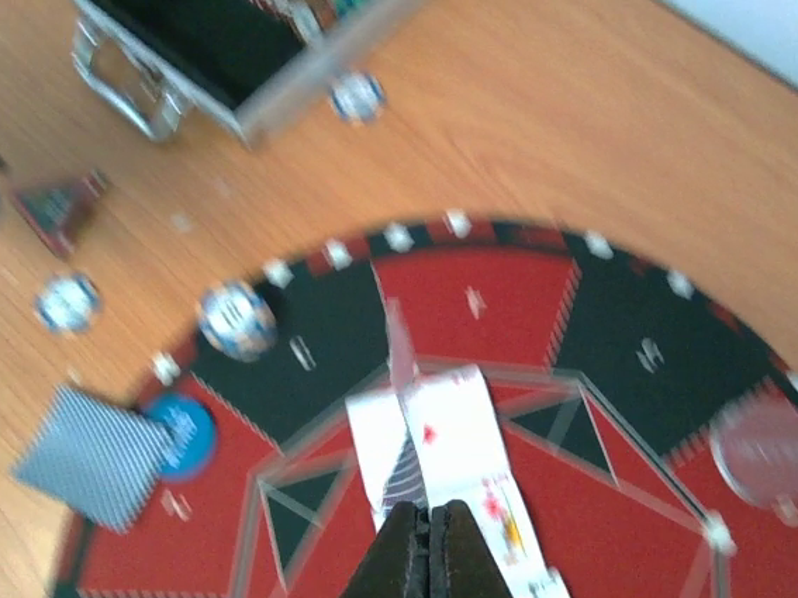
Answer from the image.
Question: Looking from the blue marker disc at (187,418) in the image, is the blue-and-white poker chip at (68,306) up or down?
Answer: up

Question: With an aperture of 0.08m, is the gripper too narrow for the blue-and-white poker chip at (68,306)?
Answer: no

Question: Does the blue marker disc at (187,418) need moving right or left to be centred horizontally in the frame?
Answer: right

